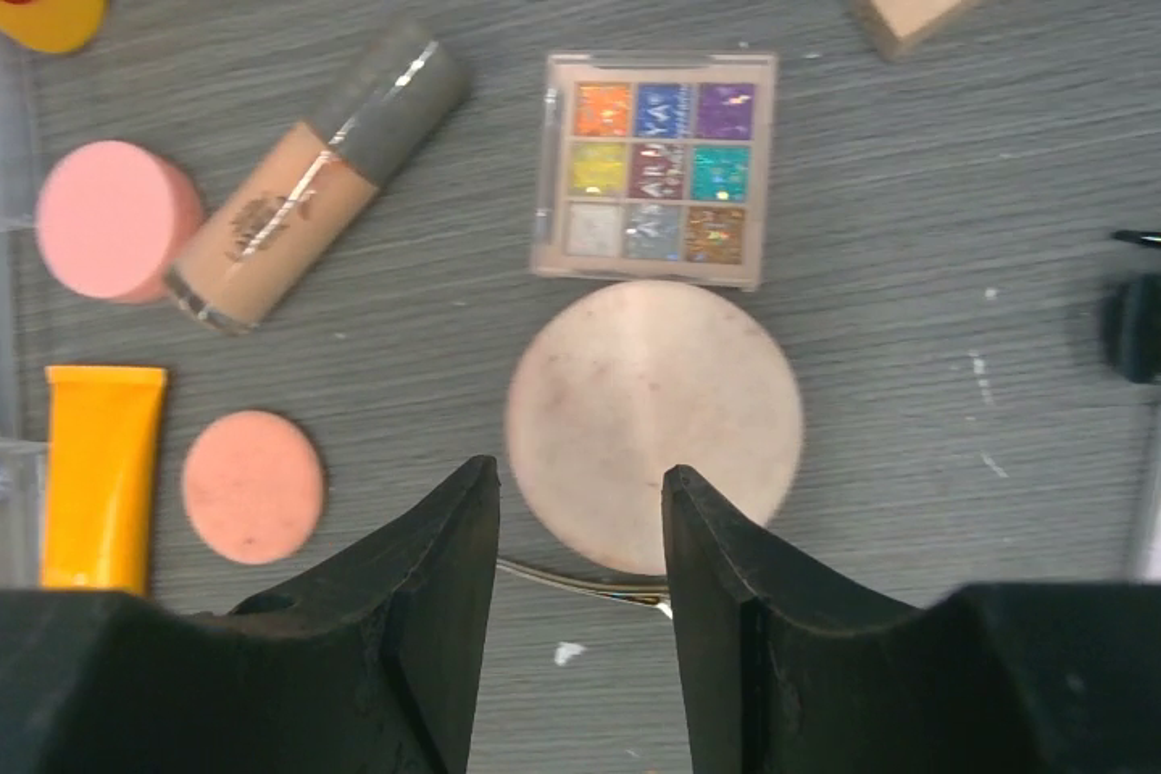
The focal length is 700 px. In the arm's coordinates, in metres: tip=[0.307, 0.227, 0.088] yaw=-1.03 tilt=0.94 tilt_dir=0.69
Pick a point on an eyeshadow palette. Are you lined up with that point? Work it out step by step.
Eyeshadow palette: pixel (658, 116)
Spot straight below the gripper: (621, 466)
Offset right in the image ~ 0.012 m
Offset up in the image ~ 0.109 m
Image right, in the arm's axes = (cos(yaw), sin(yaw)) = (cos(-1.03), sin(-1.03)) = (0.515, -0.857)
Image up, in the arm's axes = (-sin(yaw), cos(yaw)) = (0.857, 0.515)
Move = offset right * image right + offset up * image up = 0.012 * (0.515, -0.857) + 0.109 * (0.857, 0.515) = (0.100, 0.046) m
Goal = tip + move = (0.307, 0.227) + (0.100, 0.046) = (0.407, 0.273) m
Distance to move = sqrt(0.100**2 + 0.046**2) = 0.110 m
Lined up (within 0.02 m)? 0.110 >= 0.02, so no
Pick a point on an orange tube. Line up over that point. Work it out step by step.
Orange tube: pixel (104, 395)
Spot straight below the gripper: (621, 466)
Offset right in the image ~ -0.183 m
Offset up in the image ~ 0.024 m
Image right, in the arm's axes = (cos(yaw), sin(yaw)) = (cos(-1.03), sin(-1.03)) = (0.515, -0.857)
Image up, in the arm's axes = (-sin(yaw), cos(yaw)) = (0.857, 0.515)
Move = offset right * image right + offset up * image up = -0.183 * (0.515, -0.857) + 0.024 * (0.857, 0.515) = (-0.074, 0.169) m
Goal = tip + move = (0.307, 0.227) + (-0.074, 0.169) = (0.233, 0.396) m
Distance to move = sqrt((-0.074)**2 + 0.169**2) = 0.184 m
Lined up already (within 0.02 m)? 0.184 >= 0.02, so no
